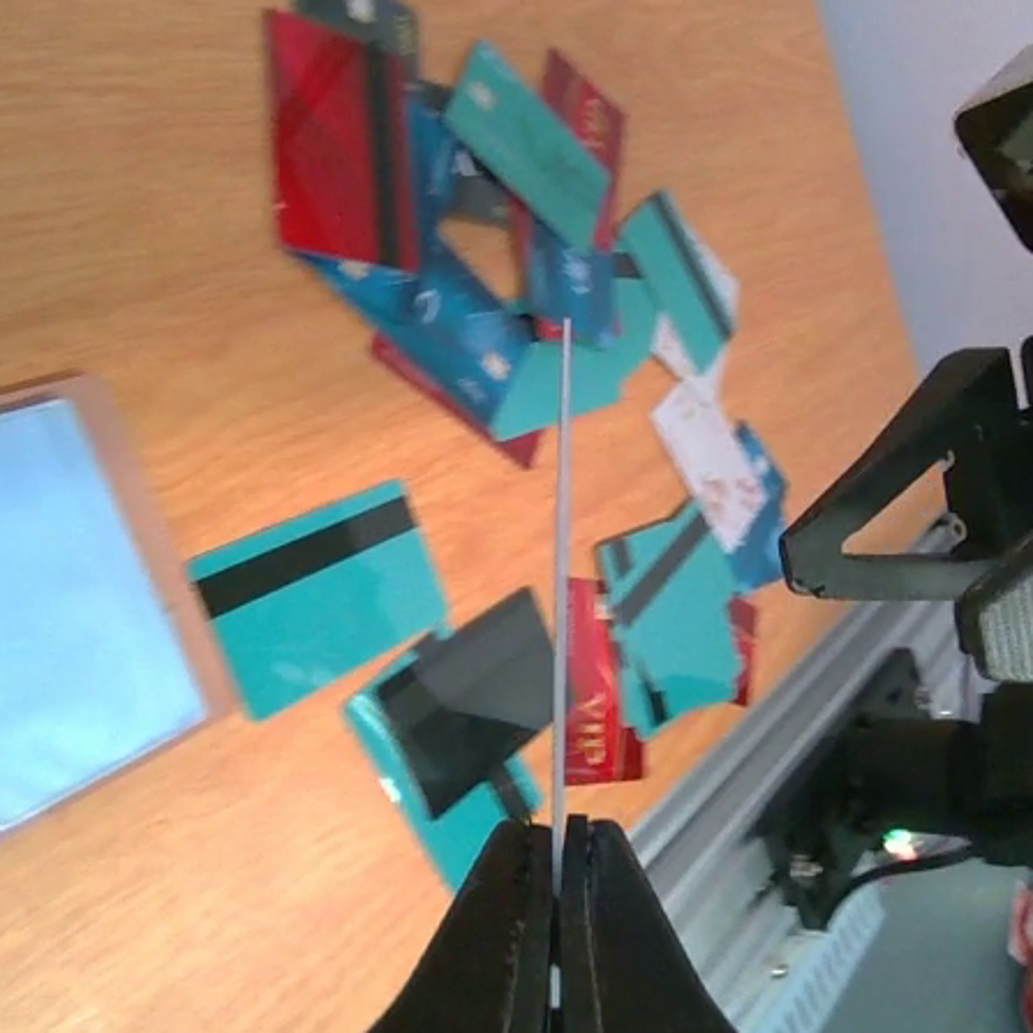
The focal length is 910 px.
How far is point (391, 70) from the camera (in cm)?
33.9
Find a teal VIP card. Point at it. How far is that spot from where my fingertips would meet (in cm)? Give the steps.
Where the fingertips would meet: at (555, 868), depth ~ 9.5 cm
Teal VIP card: at (308, 599), depth ~ 29.2 cm
Ahead = object depth - fingertip depth = 29.2 - 9.5 = 19.7 cm
Right of the fingertips ~ -7.9 cm
Down from the fingertips ~ -1.7 cm
Distance = sqrt(ahead**2 + right**2 + down**2) = sqrt(19.7**2 + (-7.9)**2 + (-1.7)**2) = 21.3 cm
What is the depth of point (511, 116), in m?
0.382
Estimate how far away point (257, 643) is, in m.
0.278
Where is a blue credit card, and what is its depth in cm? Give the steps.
Location: (498, 116)
Edge pixels: (460, 77), (597, 220)
Size in pixels = sqrt((597 - 460)**2 + (220 - 77)**2) = 198 px
Actual size ~ 8.6 cm
Distance from the camera = focal length * actual size / size in pixels = 910 * 8.6 / 198 = 39.5 cm
